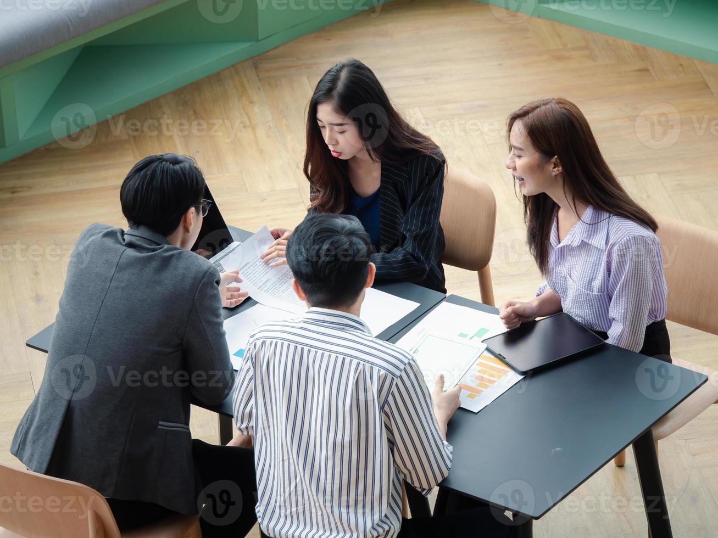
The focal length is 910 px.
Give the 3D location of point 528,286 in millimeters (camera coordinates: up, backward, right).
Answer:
(-73, -3729, 694)

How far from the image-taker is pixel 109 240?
2.08 m

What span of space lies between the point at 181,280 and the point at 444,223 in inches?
46.7

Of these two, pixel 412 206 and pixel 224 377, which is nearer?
pixel 224 377

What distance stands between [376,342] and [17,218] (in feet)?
9.35

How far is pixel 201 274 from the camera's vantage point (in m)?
2.03

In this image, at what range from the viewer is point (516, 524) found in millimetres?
2018

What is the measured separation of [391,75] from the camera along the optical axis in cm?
501

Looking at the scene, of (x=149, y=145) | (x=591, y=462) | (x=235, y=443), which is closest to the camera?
(x=591, y=462)

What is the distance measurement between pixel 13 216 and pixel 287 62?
5.87ft

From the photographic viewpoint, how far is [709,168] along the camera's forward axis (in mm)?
4305

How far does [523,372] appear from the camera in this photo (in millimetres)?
2195

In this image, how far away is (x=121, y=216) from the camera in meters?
4.12

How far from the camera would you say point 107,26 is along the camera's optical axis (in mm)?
4387

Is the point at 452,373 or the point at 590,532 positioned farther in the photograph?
the point at 590,532

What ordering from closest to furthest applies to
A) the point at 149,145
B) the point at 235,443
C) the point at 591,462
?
the point at 591,462, the point at 235,443, the point at 149,145

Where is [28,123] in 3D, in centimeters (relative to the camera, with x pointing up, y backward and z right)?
(72, -453, -165)

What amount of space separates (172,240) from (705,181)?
293 centimetres

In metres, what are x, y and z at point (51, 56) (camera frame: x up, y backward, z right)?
(1.01, -4.30, -1.46)

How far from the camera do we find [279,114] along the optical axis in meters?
4.76

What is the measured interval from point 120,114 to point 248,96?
68 centimetres

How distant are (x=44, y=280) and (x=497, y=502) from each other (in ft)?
8.40

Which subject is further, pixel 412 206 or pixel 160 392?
pixel 412 206
